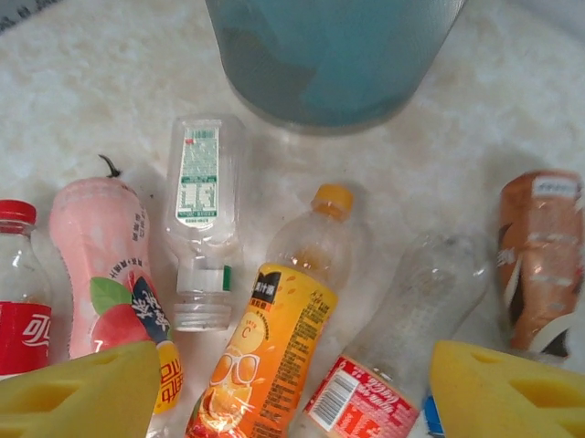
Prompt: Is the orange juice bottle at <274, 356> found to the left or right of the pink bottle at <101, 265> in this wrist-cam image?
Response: right

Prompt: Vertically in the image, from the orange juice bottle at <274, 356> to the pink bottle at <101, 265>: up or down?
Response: up

